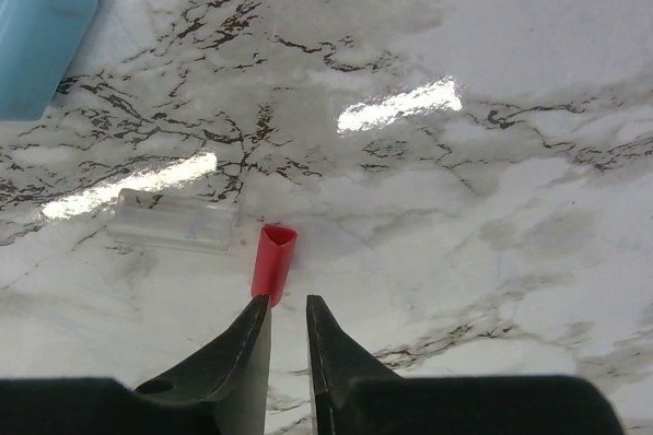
Query: If a cloth is pulled across the picture starting from the left edge, which gets covered first: the red cap at pixel (273, 263) or the light blue cap at pixel (19, 45)?
Result: The light blue cap.
Query: If this picture were rotated 90 degrees counterclockwise, which of the light blue cap at pixel (19, 45) or the red cap at pixel (273, 263) would be further left?
Result: The light blue cap.
Query: If the photo were rotated 90 degrees clockwise, would the red cap at pixel (273, 263) appear below or above the light blue cap at pixel (19, 45)?
Result: Below.
Query: Of the red cap at pixel (273, 263) and the light blue cap at pixel (19, 45), is the light blue cap at pixel (19, 45) the one that isn't nearer the camera?
Result: No.
Query: In top-left-origin pixel coordinates, is the y of the red cap at pixel (273, 263) minus the y of the light blue cap at pixel (19, 45) negative or positive?
Result: Positive.
